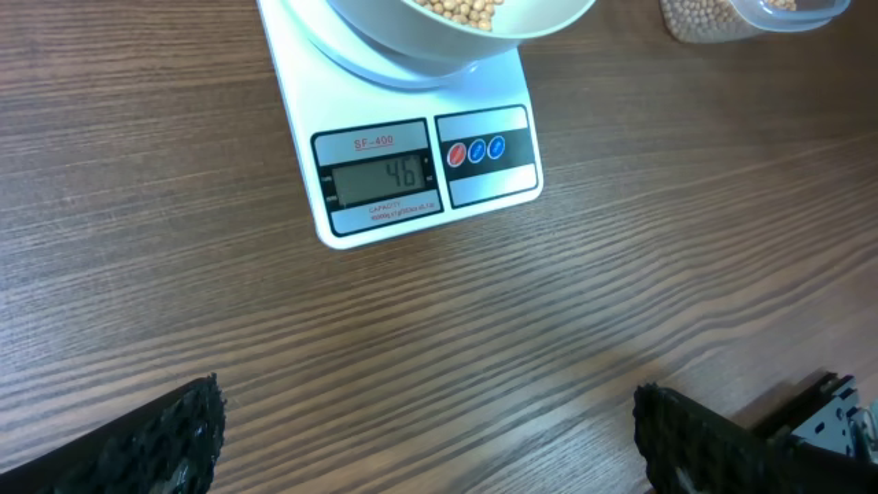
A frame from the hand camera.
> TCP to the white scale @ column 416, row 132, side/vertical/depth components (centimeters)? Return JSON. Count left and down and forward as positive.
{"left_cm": 1.4, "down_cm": -2.0, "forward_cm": 18.5}
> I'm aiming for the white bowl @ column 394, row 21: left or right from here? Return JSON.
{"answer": "left"}
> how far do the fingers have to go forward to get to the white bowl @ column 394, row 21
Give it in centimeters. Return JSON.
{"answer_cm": 13.6}
